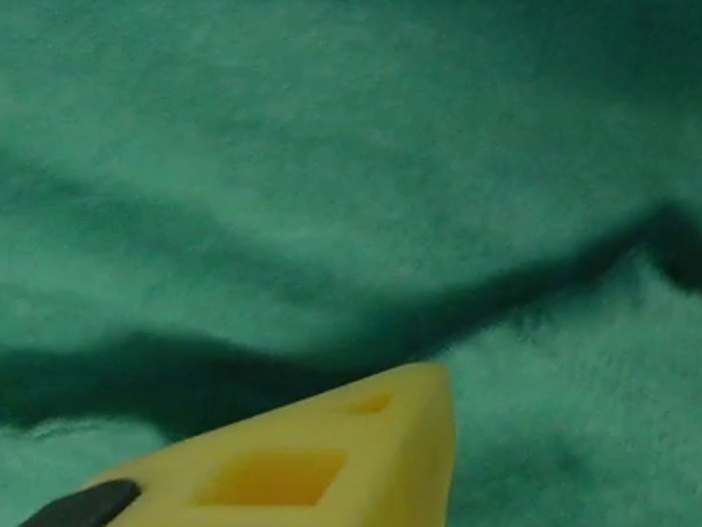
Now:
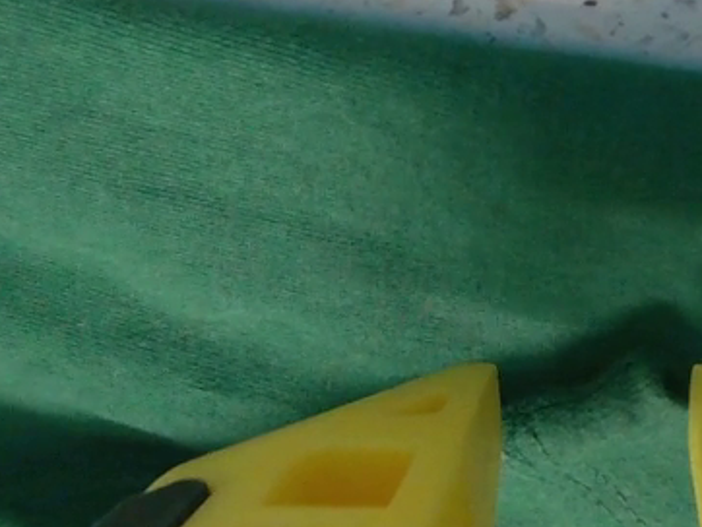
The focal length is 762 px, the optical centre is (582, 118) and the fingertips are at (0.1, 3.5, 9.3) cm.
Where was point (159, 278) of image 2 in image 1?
[240, 205]
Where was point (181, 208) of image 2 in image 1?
[250, 140]
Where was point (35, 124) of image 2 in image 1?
[136, 74]
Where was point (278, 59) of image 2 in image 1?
out of view
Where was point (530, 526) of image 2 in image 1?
[567, 420]
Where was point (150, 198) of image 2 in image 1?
[226, 133]
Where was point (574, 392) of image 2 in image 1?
[587, 284]
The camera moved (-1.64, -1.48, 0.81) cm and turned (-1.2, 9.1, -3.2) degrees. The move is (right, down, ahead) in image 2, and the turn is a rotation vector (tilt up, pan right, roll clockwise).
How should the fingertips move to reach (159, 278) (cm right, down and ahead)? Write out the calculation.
Same point in image 1: (240, 205)
Lens distortion: small
Without the rotation = (240, 205) rotated by (1.2, -9.1, 3.2) degrees = (79, 172)
Disparity in y = 172 - 278 = -106 px
Pixels from centre = 172 - 118 = 54 px
Depth = (focal length * move down - pixels from centre * move ahead) / disparity = (762 * (-1.48) - 54 * 0.81) / (-106) = (-1127.76 - 43.74) / (-106) = -1171.5 / (-106) = 11.1 cm
Right of the camera = (x - centre x) * depth / focal length = (159 - 582) * 11.1 / 762 = -6.2 cm
Down from the camera = (y - centre y) * depth / focal length = (278 - 118) * 11.1 / 762 = 2.3 cm
From the fingertips = (right, down, depth) - fingertips = (-6.2, 2.3, 11.1) - (0.1, 3.5, 9.3) = (-6.3, -1.2, 1.8) cm
Would closing now pinch that exact spot? no
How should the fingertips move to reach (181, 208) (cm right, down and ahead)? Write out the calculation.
Same point in image 1: (250, 140)
Lens distortion: small
Without the rotation = (250, 140) rotated by (1.2, -9.1, 3.2) degrees = (94, 101)
Disparity in y = 101 - 208 = -107 px
Pixels from centre = 101 - 118 = -17 px
Depth = (focal length * move down - pixels from centre * move ahead) / disparity = (762 * (-1.48) - (-17) * 0.81) / (-107) = (-1127.76 - (-13.77)) / (-107) = -1113.99 / (-107) = 10.4 cm
Right of the camera = (x - centre x) * depth / focal length = (181 - 582) * 10.4 / 762 = -5.5 cm
Down from the camera = (y - centre y) * depth / focal length = (208 - 118) * 10.4 / 762 = 1.2 cm
From the fingertips = (right, down, depth) - fingertips = (-5.5, 1.2, 10.4) - (0.1, 3.5, 9.3) = (-5.6, -2.3, 1.1) cm
Would closing now pinch that exact spot? no
